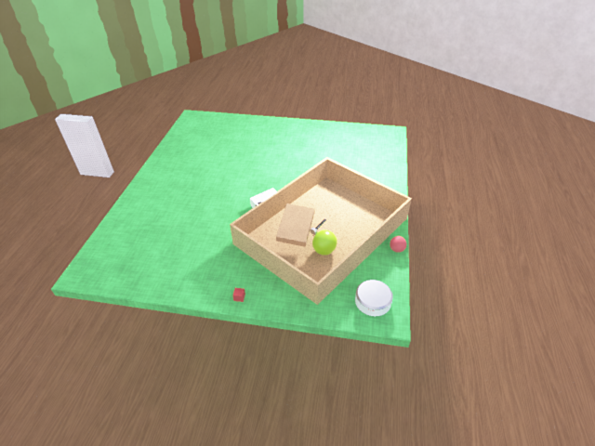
Input: Find the depth of pixel x=415, y=287. Use feet.
Output: 6.3 feet.
Input: What's the distance from my viewpoint to the can at x=374, y=297 (feet)?
Output: 3.2 feet.
Input: Say which is nearer to the lens: the box at x=295, y=225 or pixel x=332, y=206.
Output: The box at x=295, y=225.
Input: is pixel x=254, y=222 nearer to camera compared to pixel x=441, y=217
Return a boolean.
Output: True
Input: In the actual world, the can at x=374, y=297 is how far from pixel x=415, y=287 (feet)?
Output: 3.4 feet.
Input: Can you measure the box at x=295, y=225 to pixel x=482, y=353 (feet)?
Output: 3.6 feet.
